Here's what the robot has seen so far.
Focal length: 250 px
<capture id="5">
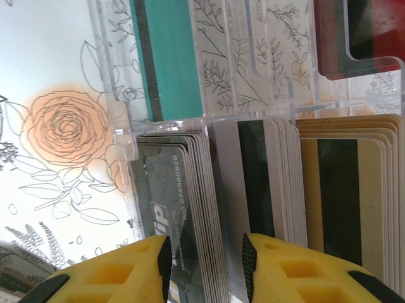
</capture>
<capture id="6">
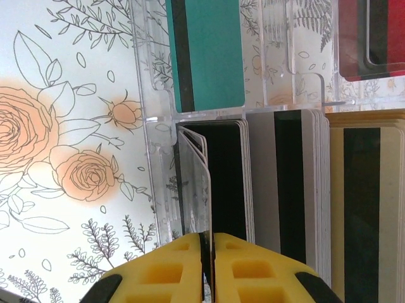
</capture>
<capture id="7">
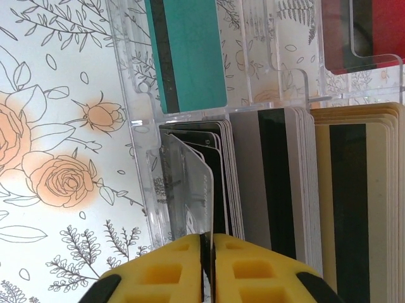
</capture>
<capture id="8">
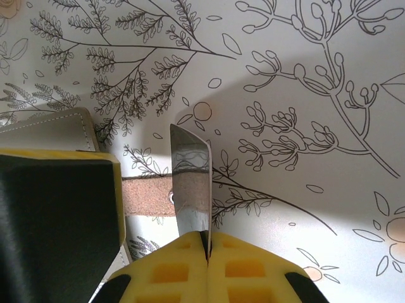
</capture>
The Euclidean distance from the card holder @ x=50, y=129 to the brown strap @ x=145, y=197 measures 3 in.
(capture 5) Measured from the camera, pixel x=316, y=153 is 3 in away.
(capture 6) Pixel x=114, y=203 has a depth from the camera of 5 in.
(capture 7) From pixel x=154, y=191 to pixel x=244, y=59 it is 4 in.
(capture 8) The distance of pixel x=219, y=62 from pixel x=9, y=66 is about 6 in.
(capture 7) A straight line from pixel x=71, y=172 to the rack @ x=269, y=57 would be 6 in long.
